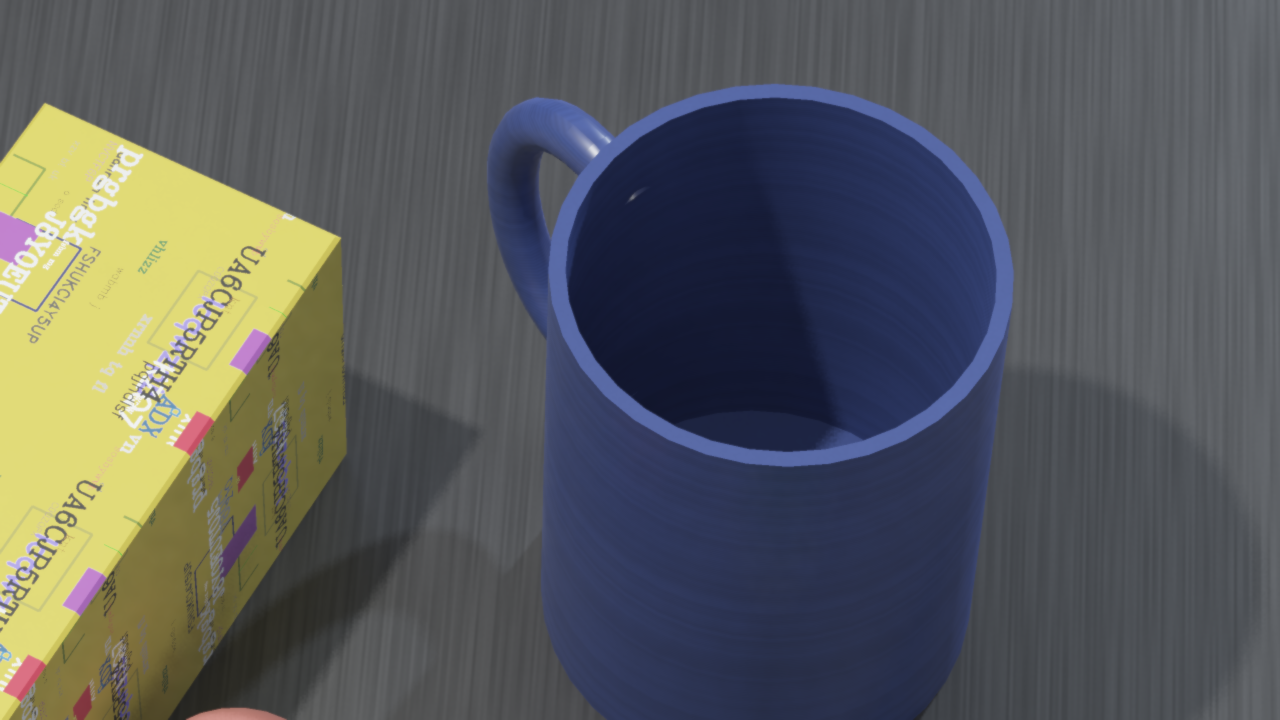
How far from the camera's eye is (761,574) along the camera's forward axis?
41.92 inches

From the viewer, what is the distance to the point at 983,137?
120.8cm

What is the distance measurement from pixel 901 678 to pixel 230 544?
127 mm

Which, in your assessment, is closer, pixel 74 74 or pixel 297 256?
pixel 297 256

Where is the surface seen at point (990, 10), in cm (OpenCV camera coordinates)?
(7.2, -7.2, 122.6)

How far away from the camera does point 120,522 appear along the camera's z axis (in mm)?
1063

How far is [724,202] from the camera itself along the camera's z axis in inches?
43.49

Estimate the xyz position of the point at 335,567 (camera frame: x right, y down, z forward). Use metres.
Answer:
(-0.058, 0.040, 1.147)

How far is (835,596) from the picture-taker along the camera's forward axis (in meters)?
1.074

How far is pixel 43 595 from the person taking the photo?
1.055 meters

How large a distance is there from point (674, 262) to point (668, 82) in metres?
0.105

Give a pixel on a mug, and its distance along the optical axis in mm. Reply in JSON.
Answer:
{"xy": [768, 340], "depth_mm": 1144}

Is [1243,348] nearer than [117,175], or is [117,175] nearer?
[117,175]

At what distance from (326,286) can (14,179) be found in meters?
0.061

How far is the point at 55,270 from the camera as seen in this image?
3.587 feet

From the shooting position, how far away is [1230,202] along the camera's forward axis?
1.200 meters

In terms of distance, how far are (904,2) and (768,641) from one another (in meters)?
0.192
